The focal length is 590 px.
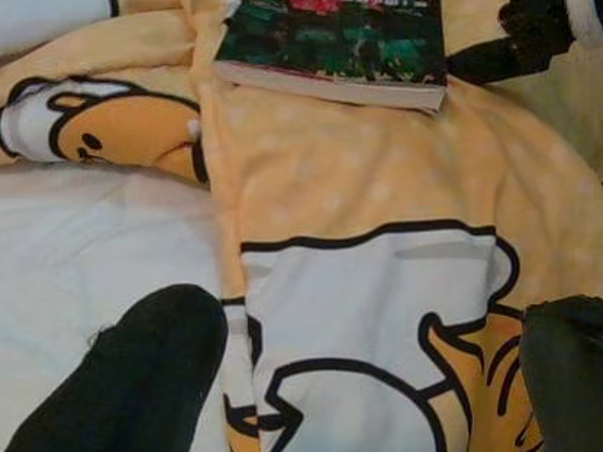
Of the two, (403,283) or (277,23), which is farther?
(277,23)

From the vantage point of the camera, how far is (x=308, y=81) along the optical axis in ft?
1.163

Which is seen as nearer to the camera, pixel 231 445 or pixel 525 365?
pixel 525 365

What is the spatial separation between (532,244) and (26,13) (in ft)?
1.120

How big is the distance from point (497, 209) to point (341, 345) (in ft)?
0.425

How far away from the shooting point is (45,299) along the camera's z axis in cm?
33.1

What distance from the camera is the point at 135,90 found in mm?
358

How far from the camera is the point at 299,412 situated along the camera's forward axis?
0.276 m

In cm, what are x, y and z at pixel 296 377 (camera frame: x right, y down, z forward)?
(-0.2, 7.4, 28.3)

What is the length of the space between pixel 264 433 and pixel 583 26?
0.817 feet

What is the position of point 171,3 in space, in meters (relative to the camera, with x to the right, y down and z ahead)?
(-0.088, -0.150, 0.415)

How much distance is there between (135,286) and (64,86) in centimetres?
13.1

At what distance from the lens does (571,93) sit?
449mm

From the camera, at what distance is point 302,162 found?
13.25 inches

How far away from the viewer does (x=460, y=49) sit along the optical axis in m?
0.384

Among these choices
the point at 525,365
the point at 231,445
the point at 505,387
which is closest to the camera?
the point at 525,365

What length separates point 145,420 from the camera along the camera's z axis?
0.225 ft

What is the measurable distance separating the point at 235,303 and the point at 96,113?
0.468ft

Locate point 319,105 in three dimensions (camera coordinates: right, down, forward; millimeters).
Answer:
(11, -71, 357)

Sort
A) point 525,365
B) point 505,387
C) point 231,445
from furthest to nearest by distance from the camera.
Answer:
point 505,387, point 231,445, point 525,365

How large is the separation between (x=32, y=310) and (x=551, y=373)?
11.98 inches

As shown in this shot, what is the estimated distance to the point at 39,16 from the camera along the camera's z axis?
38.1cm

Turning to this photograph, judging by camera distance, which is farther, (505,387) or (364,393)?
(505,387)
